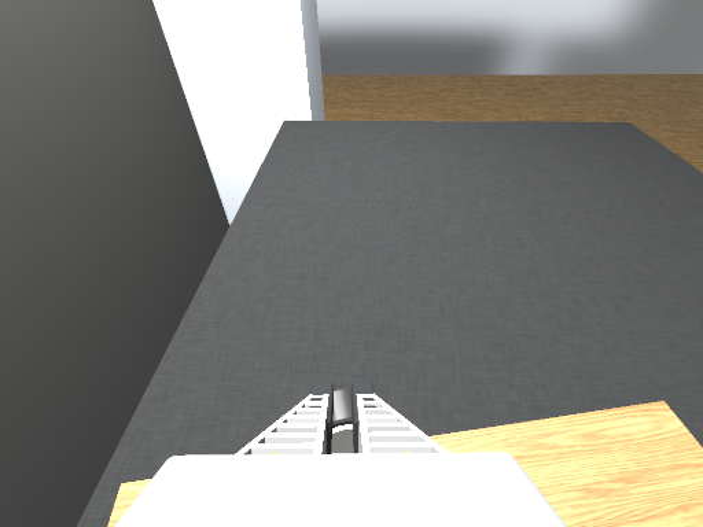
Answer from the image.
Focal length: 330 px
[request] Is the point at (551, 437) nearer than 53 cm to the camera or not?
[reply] yes
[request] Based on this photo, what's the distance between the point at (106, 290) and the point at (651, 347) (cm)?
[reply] 86.6 cm
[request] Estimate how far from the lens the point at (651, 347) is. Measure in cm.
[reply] 38.7 cm
